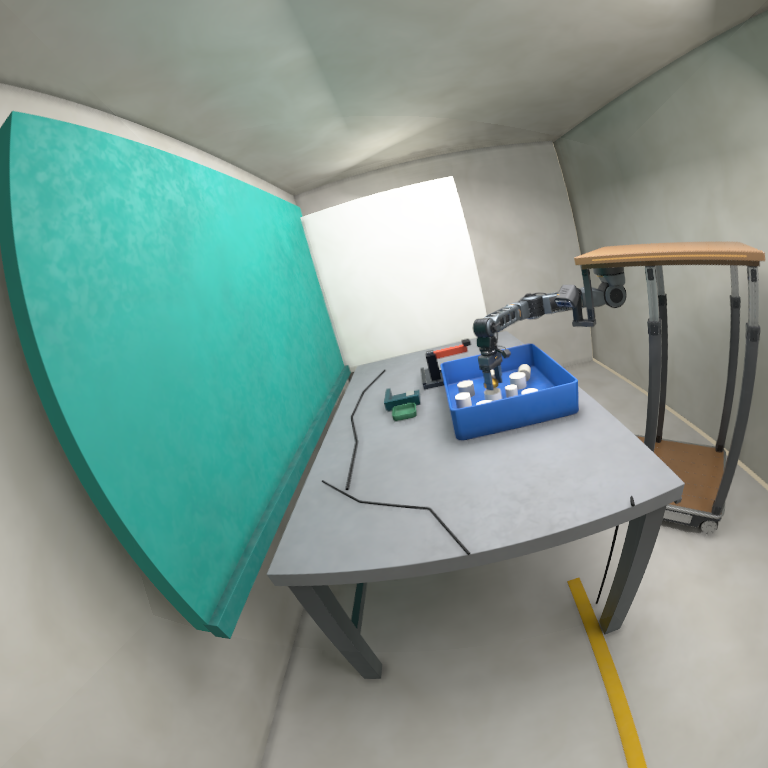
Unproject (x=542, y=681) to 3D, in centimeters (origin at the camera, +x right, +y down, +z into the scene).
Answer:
(55.6, 104.4, 78.2)

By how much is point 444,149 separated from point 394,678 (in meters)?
3.519

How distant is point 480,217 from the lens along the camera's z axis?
2763 mm

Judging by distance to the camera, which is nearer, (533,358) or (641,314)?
(533,358)

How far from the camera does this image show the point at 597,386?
261.8cm

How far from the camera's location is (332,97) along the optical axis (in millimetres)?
1231

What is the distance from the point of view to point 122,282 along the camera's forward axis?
0.587 m

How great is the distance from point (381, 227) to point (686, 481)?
91.77 inches

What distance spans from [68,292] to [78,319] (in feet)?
0.191

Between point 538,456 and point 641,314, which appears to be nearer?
point 538,456

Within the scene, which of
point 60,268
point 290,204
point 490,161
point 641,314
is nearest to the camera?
point 60,268

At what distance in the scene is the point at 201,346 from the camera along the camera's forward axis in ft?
2.853

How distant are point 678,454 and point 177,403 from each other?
2.235 meters

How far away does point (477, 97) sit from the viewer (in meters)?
1.469

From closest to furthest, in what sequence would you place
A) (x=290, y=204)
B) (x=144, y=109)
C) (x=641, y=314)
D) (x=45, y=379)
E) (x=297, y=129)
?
(x=45, y=379) < (x=144, y=109) < (x=297, y=129) < (x=290, y=204) < (x=641, y=314)

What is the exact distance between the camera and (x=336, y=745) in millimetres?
709

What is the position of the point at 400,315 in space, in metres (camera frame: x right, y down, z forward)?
(0.112, -0.466, 2.291)

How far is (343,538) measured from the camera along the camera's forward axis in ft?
2.675

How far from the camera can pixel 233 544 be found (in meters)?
0.788

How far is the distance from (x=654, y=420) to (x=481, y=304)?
55.32 inches

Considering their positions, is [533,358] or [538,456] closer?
[538,456]

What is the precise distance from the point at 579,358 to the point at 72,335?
12.336 ft

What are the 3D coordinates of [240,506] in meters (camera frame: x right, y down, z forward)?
(-0.410, 0.350, 0.875)
